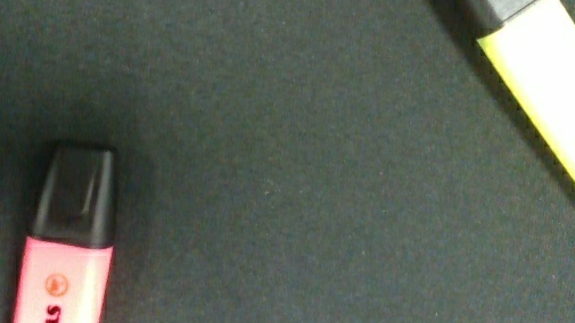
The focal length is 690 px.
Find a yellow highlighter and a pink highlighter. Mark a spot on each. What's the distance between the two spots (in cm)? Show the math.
Yellow highlighter: at (524, 46), depth: about 21.4 cm
Pink highlighter: at (70, 283), depth: about 21.3 cm
Gap in the image plane: about 15.7 cm
Depth gap = 21.4 - 21.3 = 0.1 cm
Distance = sqrt(gap in the image plane^2 + depth gap^2) = sqrt(15.7^2 + 0.1^2) = 15.7 cm
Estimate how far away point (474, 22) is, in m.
0.222
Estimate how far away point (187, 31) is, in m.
0.228
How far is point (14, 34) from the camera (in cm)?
22.8
